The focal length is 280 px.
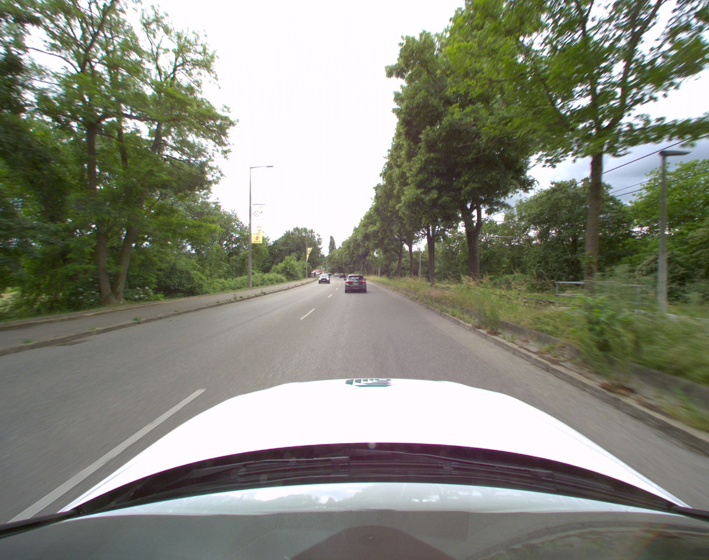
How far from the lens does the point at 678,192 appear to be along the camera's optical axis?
18584mm

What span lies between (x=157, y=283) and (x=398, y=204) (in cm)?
1444

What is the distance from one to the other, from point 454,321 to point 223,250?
5280 cm

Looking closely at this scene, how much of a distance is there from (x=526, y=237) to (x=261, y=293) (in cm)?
3278

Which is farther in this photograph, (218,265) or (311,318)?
(218,265)

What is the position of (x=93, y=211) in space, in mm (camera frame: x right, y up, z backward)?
(-11639, 3038, -12956)

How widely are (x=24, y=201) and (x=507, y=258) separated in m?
45.8

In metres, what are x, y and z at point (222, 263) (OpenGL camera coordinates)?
(-22.37, 2.74, -48.80)

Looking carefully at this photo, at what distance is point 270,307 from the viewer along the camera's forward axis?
13.4 m

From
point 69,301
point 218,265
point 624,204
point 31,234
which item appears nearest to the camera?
point 31,234

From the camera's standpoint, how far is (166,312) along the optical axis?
36.2 ft

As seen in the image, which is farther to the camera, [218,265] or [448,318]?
[218,265]

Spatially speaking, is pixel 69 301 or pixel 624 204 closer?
pixel 69 301

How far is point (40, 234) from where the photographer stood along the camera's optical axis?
883 cm

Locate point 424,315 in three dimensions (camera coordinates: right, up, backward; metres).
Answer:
(2.60, -1.28, -10.22)

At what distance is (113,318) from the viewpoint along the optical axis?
9444mm

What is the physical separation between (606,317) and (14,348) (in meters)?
10.7

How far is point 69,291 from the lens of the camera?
37.1 ft

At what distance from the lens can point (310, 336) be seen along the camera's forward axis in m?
7.06

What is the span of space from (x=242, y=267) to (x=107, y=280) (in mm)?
40421

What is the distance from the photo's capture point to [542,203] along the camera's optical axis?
28.0 metres

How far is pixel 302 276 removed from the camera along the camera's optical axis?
6370 centimetres

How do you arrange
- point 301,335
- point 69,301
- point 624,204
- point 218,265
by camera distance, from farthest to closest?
point 218,265, point 624,204, point 69,301, point 301,335
